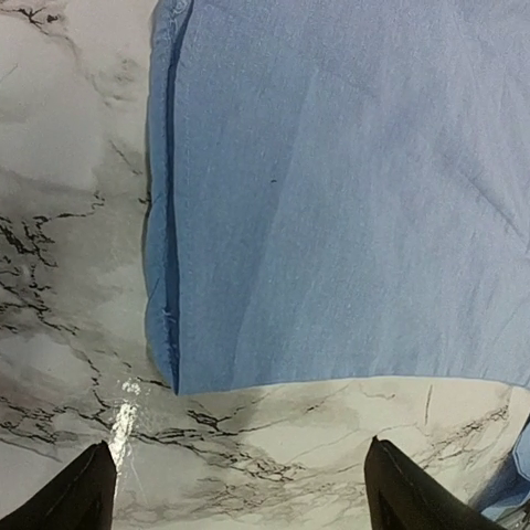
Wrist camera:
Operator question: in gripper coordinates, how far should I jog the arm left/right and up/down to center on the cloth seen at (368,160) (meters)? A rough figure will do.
Move the gripper 0.05 meters to the right and 0.07 meters up.
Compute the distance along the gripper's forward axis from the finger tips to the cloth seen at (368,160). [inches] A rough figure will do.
Around 3 inches forward.
